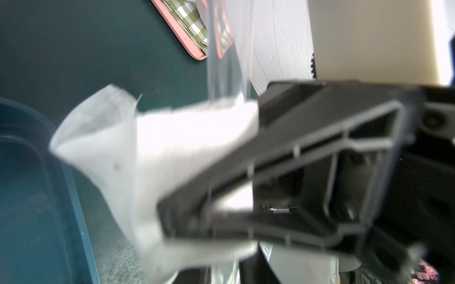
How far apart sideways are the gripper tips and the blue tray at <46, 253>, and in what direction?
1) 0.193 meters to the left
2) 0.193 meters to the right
1
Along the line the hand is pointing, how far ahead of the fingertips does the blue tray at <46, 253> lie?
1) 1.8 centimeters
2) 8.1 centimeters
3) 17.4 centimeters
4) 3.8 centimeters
4
